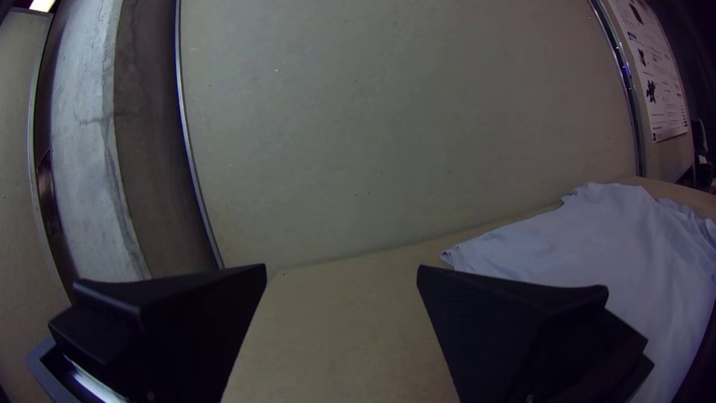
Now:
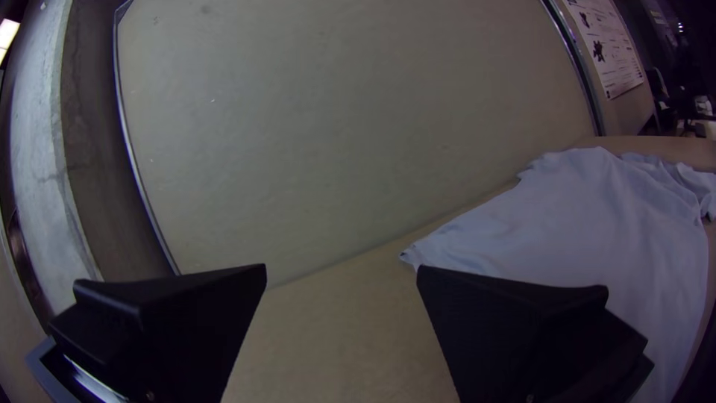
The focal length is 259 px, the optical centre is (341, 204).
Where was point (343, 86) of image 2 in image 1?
[410, 78]
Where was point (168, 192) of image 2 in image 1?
[215, 152]
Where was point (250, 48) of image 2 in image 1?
[321, 25]
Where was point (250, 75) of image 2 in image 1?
[319, 51]
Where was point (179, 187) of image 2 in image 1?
[228, 150]
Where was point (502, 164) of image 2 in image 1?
[548, 184]
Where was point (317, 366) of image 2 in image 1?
[348, 350]
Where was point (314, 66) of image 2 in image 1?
[384, 53]
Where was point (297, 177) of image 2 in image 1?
[351, 160]
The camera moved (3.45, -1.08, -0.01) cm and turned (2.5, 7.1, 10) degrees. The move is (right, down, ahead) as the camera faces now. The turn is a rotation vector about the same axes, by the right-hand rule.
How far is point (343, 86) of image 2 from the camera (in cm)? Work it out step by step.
Same point in image 1: (410, 78)
Lens distortion: too large to triangulate
Estimated depth: about 53.6 cm
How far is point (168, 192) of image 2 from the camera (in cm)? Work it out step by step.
Same point in image 1: (215, 152)
Lens distortion: too large to triangulate
Estimated depth: about 52.3 cm
